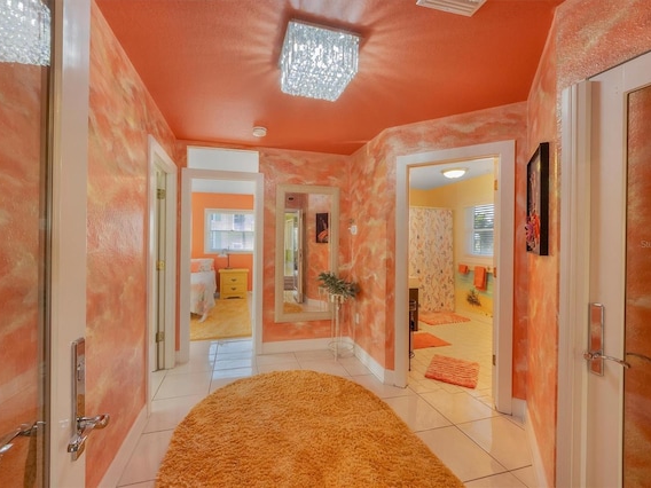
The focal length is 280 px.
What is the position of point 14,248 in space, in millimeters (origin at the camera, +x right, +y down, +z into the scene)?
(-693, 10, 605)

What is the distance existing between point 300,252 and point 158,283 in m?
1.58

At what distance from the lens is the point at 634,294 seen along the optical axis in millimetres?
1176

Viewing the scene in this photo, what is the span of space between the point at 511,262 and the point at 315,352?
7.51 ft

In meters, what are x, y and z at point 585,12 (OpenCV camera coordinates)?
(1.13, -1.01, 1.29)

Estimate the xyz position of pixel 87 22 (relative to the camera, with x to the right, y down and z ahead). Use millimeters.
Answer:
(-619, -574, 714)

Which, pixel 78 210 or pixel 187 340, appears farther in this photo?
pixel 187 340

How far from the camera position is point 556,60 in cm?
142

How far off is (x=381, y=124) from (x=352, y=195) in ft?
3.47

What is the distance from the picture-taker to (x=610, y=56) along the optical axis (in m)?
1.20

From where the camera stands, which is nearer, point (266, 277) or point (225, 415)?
point (225, 415)

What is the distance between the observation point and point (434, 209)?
550 cm

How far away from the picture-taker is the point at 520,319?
2.23 m

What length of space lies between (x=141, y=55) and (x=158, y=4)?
45cm

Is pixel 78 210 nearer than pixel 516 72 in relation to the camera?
Yes

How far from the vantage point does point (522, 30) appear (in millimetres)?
1475

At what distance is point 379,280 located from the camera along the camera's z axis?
113 inches

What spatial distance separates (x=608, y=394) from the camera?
1207 mm

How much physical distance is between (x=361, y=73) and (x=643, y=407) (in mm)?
2121

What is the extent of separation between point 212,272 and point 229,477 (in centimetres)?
428

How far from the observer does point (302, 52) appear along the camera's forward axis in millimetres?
1477

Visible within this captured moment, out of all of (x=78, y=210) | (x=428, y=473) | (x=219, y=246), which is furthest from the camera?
(x=219, y=246)

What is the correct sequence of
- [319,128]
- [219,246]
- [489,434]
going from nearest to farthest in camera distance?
[489,434] < [319,128] < [219,246]
